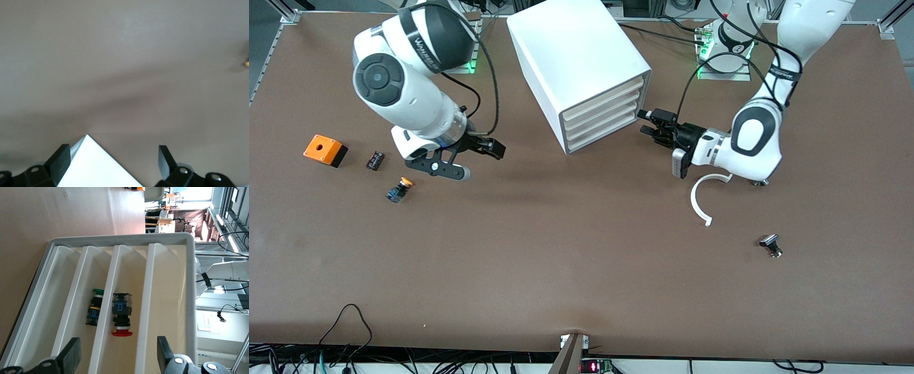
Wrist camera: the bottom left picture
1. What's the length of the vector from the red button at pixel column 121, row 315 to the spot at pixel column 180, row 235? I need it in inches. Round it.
7
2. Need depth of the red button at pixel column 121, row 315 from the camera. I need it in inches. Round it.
12
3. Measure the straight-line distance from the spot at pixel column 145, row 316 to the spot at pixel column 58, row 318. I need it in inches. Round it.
8
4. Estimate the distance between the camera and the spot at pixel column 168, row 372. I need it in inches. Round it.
4
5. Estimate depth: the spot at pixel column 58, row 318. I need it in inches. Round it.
14
